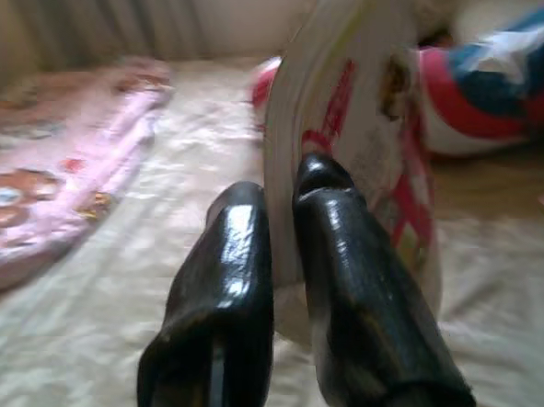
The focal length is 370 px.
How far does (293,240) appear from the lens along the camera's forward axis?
0.277 ft

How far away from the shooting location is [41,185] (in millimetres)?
834

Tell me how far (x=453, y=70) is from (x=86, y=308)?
72.7 cm

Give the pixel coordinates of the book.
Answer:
(364, 120)

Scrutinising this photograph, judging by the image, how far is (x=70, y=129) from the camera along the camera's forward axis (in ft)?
3.42

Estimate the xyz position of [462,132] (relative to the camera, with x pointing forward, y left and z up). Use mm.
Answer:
(658, -341, 127)

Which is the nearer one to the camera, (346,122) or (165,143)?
(346,122)

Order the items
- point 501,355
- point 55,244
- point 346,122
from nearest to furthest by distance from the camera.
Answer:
point 346,122 < point 501,355 < point 55,244

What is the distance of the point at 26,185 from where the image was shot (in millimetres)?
839

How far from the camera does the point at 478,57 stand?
653mm

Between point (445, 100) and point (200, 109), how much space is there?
2.323ft

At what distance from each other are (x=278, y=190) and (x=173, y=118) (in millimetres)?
1064

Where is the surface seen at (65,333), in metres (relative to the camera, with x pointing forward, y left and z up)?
(0.534, 0.301, -0.190)

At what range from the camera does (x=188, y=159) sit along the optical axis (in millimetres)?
887

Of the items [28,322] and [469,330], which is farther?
[28,322]

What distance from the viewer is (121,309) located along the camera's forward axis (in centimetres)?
55.9

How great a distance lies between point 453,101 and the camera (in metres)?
0.64

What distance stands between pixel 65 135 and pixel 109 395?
795 millimetres
